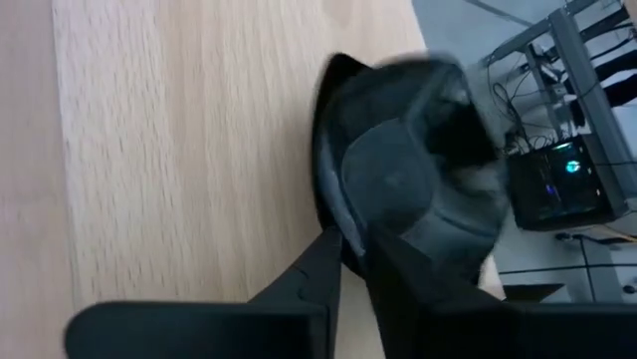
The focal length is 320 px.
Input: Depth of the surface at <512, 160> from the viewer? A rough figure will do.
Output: 208 centimeters
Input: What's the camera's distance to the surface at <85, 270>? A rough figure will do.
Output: 9 centimeters
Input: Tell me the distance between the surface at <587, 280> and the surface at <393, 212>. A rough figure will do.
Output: 296 centimeters
